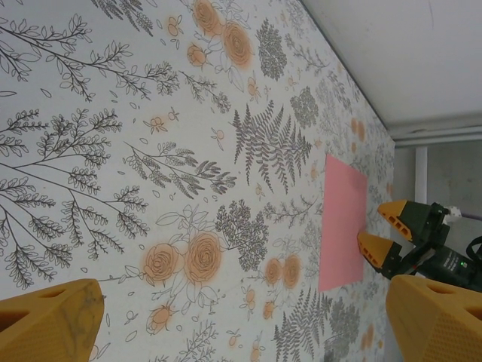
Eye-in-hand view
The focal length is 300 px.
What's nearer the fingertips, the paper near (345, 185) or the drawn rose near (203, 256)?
drawn rose
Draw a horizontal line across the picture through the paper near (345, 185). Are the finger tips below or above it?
below
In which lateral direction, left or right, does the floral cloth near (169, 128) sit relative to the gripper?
left
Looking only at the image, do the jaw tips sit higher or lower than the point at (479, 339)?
higher
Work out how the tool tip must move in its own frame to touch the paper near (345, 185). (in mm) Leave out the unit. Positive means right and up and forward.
[+170, -142, +369]
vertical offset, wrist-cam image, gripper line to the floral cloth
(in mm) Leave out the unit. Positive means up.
+14
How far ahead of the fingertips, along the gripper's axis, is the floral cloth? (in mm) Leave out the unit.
141
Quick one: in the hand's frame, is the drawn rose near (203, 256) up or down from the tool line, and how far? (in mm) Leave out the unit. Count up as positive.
-87
